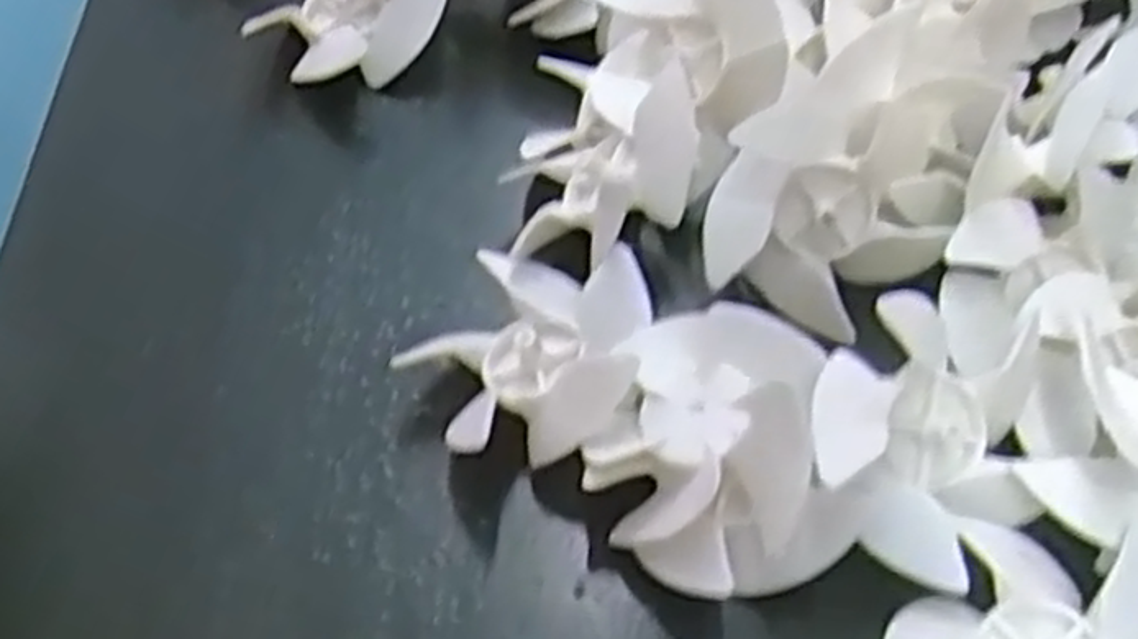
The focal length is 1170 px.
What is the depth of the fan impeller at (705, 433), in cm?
17.9
